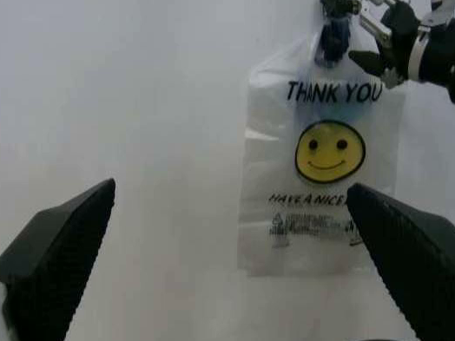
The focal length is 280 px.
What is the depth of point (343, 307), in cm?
53.1
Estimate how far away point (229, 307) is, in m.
0.55
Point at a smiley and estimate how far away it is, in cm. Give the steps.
Location: (332, 147)
Edges: (296, 152), (365, 152)
Apparent span = 365 - 296 = 69 px
Real span ≈ 12.6 cm
Depth = focal length * real span / apparent span = 280 * 12.6 / 69 = 51.1 cm
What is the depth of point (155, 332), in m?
0.57
